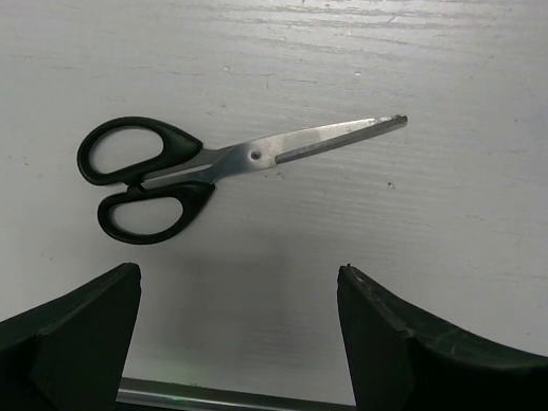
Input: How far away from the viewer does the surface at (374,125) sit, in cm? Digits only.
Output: 19.8
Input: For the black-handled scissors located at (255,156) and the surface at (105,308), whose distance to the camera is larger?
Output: black-handled scissors located at (255,156)
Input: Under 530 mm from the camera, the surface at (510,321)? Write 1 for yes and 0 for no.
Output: 1
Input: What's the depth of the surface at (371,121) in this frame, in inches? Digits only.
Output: 7.8
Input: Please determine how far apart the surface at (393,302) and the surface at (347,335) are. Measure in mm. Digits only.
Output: 32
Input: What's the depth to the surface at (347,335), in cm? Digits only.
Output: 13.2
